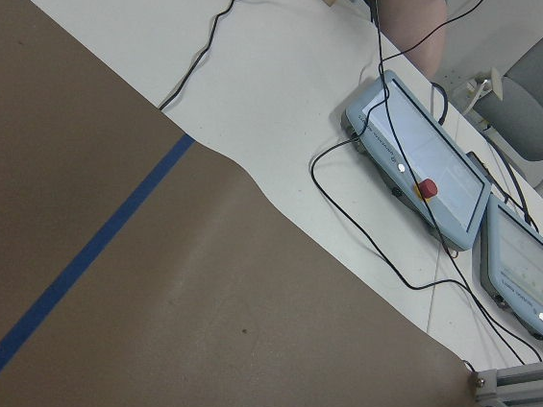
Distance to the spot at column 78, row 166 exceeds distance to the spot at column 133, row 396 by how much? In cm, please.
=> 4.6
What's the distance between the spot at column 194, row 20 and the spot at column 36, row 375? In cm, please.
=> 51.3
What's the z-distance of the spot at column 23, row 25 from the camera? In cm, please.
=> 33.0
How far does the camera sit from the spot at column 247, row 140? In cm, please.
=> 57.3
